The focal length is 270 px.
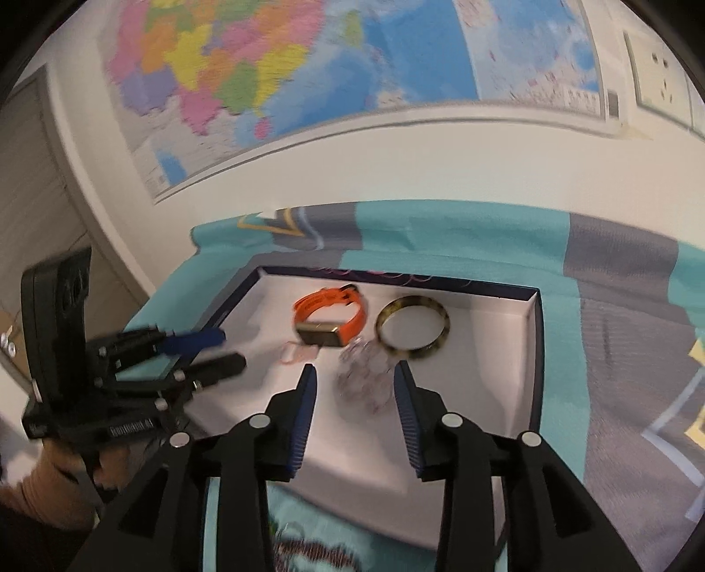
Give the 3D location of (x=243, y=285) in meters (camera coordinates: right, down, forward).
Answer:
(-0.129, -0.022, 0.295)

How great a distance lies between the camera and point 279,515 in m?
0.135

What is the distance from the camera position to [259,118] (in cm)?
28.7

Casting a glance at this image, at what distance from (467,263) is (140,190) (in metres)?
0.850

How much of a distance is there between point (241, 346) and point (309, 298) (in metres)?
0.088

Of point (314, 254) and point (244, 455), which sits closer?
point (244, 455)

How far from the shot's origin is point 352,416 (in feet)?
0.583

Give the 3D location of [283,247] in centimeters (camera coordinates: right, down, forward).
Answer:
(-11.4, -9.2, 42.2)

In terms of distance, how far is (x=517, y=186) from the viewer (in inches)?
8.86

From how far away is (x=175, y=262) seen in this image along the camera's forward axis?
765 millimetres

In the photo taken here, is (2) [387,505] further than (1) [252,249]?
No

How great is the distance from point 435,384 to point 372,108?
274 mm

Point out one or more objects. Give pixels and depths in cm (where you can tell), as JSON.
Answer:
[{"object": "bangle", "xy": [412, 328]}, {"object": "tray", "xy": [531, 352], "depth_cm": 16.0}, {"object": "beaded bracelet", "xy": [365, 374]}, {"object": "watch", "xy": [328, 317]}]

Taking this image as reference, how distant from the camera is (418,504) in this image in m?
0.123

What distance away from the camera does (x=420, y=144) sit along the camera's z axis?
24.4 centimetres

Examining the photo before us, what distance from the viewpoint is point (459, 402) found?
163 mm

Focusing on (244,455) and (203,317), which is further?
(203,317)

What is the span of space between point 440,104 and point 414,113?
0.030 m
